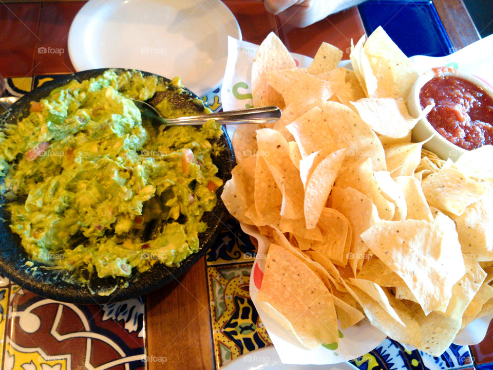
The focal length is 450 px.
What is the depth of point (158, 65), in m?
0.461
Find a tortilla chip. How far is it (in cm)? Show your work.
Pixel: (420, 257)
Endpoints: (380, 221), (453, 285)
Size in pixels = √((453 - 380)² + (285 - 221)²) = 97 px
Real size ≈ 7.2 cm
Depth = focal length × real size / size in pixels = 450 × 7.2 / 97 = 33.4 cm
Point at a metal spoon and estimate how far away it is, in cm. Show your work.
Pixel: (219, 117)
Endpoints: (140, 112), (280, 116)
Size in pixels = √((280 - 140)² + (116 - 112)²) = 140 px
Real size ≈ 11.9 cm
Depth = focal length × real size / size in pixels = 450 × 11.9 / 140 = 38.2 cm
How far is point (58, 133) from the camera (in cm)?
33.9
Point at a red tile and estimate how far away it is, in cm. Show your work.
Pixel: (325, 33)
Endpoints: (283, 41), (362, 25)
Size in pixels = √((362 - 283)² + (41 - 25)²) = 81 px
Real size ≈ 9.3 cm
Depth = focal length × real size / size in pixels = 450 × 9.3 / 81 = 51.7 cm
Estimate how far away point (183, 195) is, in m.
0.340
